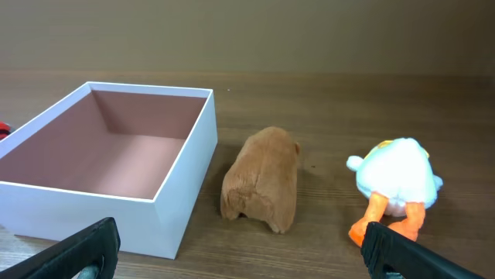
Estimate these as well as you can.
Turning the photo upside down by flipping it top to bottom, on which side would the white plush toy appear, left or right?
right

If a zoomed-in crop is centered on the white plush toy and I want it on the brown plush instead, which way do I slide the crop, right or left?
left

